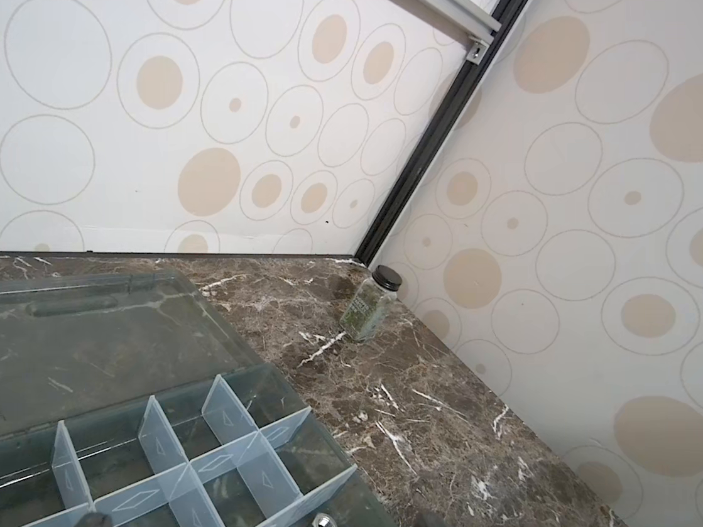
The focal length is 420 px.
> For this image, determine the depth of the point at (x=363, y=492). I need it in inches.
I'd estimate 14.8 in.
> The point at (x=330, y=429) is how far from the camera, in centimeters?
It's about 48.1 cm away.
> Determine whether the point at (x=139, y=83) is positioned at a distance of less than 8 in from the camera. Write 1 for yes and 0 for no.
0
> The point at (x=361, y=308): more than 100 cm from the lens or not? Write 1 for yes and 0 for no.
0
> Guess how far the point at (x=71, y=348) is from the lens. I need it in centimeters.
The point at (x=71, y=348) sits about 37.2 cm away.
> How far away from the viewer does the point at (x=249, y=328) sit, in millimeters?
Close to 548 mm.
